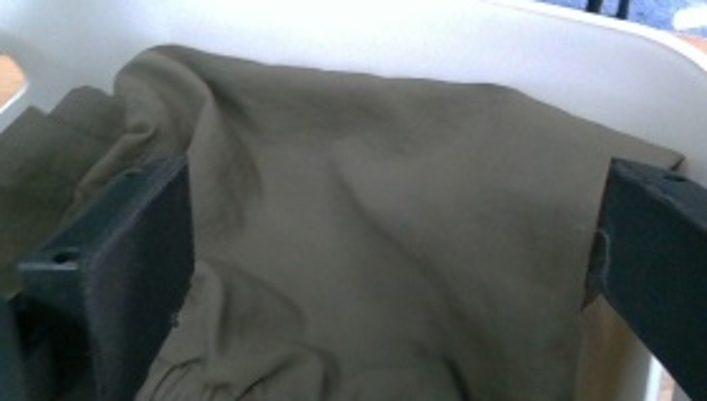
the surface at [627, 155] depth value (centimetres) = 16.5
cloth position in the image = [359, 192]
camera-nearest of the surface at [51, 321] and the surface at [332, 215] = surface at [51, 321]
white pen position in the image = not in the image
